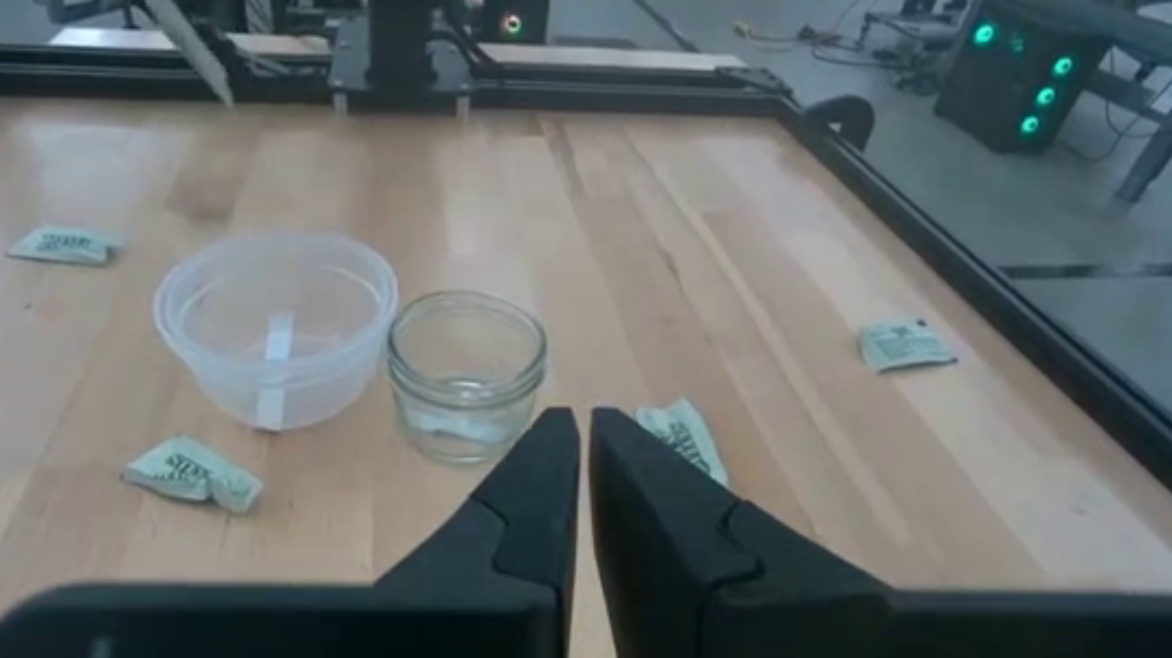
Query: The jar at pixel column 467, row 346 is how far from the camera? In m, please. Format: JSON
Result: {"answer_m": 0.343}
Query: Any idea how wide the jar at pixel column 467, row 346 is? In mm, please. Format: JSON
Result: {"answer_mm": 64}
